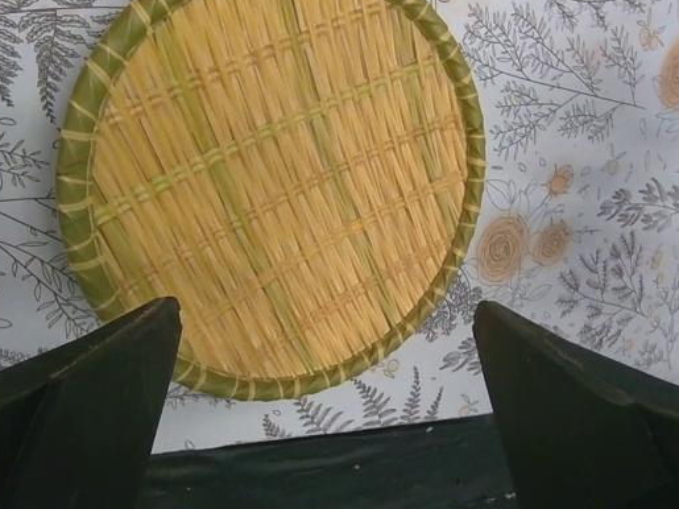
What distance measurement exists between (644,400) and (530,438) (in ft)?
0.122

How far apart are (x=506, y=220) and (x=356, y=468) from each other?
6.40 inches

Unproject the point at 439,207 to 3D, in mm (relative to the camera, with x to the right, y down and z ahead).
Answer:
(47, -22, 242)

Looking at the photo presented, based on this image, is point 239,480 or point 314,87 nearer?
point 314,87

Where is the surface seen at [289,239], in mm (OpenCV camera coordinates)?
(-21, -6, 218)

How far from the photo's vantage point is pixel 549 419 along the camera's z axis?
0.102 m

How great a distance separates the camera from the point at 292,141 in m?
0.206

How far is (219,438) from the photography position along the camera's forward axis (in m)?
0.241

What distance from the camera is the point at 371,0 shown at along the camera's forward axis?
0.195 meters

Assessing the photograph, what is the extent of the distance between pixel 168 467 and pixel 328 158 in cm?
15.6

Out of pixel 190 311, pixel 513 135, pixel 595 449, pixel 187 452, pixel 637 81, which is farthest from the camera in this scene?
pixel 637 81

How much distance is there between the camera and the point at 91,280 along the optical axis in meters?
0.172

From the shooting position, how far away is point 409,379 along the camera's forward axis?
0.951 ft

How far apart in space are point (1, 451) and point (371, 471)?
25.6 centimetres

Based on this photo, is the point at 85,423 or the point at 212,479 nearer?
the point at 85,423

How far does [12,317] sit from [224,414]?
3.91 inches

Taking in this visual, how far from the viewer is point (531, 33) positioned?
262 mm

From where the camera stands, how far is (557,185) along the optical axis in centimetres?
30.3

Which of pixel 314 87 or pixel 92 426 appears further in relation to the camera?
pixel 314 87

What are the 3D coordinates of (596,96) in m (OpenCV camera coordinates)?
(0.148, -0.091, 0.298)

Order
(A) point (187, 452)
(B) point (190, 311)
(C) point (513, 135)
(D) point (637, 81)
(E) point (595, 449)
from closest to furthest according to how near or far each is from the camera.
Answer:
(E) point (595, 449) → (B) point (190, 311) → (A) point (187, 452) → (C) point (513, 135) → (D) point (637, 81)

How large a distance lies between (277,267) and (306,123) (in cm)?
6.0

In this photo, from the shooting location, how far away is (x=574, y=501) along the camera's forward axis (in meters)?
0.091
